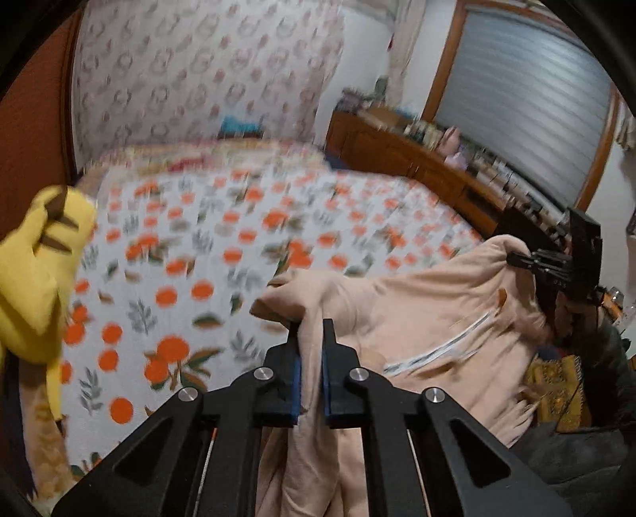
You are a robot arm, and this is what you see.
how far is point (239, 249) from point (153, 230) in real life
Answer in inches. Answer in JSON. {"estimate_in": 4.4}
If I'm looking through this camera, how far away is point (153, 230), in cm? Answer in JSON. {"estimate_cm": 24.7}
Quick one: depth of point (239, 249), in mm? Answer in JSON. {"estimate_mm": 261}
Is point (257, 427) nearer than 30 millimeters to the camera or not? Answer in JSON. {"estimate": false}
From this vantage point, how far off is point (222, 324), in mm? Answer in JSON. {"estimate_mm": 191}
